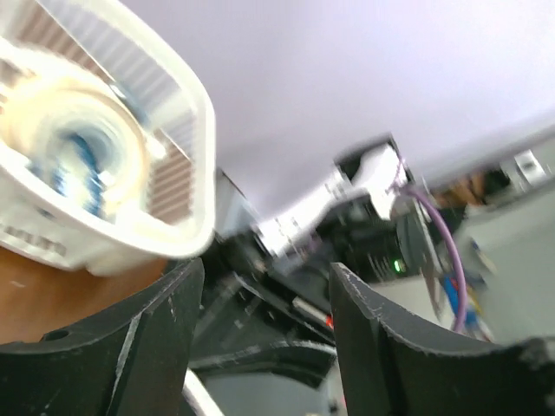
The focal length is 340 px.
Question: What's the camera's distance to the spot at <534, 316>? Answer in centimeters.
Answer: approximately 229.1 cm

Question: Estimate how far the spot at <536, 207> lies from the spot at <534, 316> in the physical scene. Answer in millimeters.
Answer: approximately 758 mm

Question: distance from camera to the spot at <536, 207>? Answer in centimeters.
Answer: approximately 236.9 cm

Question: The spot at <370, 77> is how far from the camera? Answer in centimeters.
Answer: approximately 68.8 cm

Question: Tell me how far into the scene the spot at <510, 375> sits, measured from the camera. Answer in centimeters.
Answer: approximately 3.6 cm

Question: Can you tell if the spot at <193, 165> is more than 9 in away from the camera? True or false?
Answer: true

